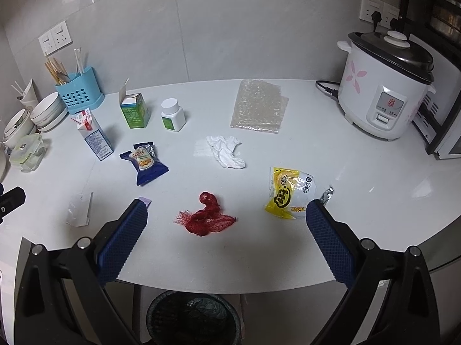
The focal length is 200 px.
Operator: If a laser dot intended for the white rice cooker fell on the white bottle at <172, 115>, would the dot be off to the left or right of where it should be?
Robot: left
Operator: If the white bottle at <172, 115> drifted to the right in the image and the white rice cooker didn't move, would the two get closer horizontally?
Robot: yes
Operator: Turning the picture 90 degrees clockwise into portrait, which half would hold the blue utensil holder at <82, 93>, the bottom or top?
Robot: top
